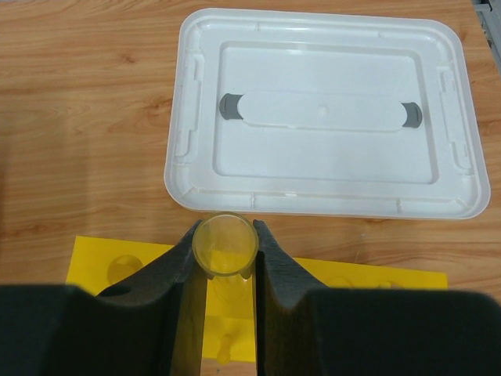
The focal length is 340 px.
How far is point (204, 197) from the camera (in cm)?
30.3
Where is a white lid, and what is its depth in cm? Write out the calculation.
Position in the image: (320, 148)
Edge pixels: (173, 108), (475, 120)
Apparent size = √((475 − 173)² + (120 − 108)²) = 302 px
Physical size ≈ 29.7 cm
Distance = focal length × physical size ÷ apparent size = 340 × 29.7 ÷ 302 = 33.4 cm
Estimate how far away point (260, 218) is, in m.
0.305
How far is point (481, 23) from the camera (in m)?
0.405
